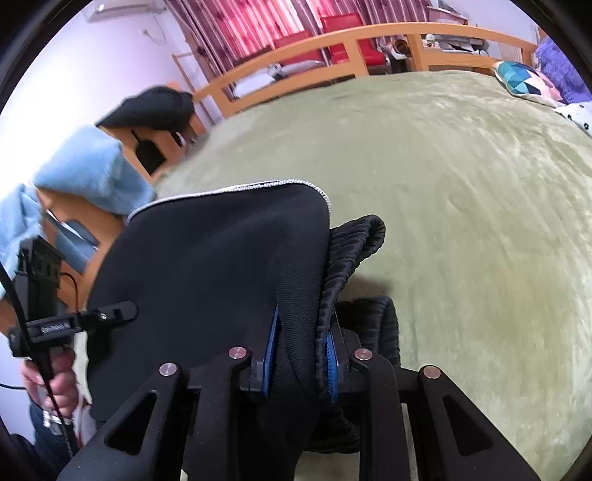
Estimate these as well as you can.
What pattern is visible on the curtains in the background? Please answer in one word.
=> Stripes
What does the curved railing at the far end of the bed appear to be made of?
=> Light-coloured wood
Tell me the distance from the viewpoint to the green cover at x=463, y=204. (in m) Answer in JSON.
=> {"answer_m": 0.238}
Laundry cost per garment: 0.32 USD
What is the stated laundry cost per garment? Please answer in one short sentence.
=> The stated laundry cost is 0.32 USD per garment.
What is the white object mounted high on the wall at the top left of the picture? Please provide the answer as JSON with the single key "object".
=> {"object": "air conditioner"}
Is the point at x=494, y=251 less than 0.3 m from the camera? Answer in JSON.
=> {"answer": true}
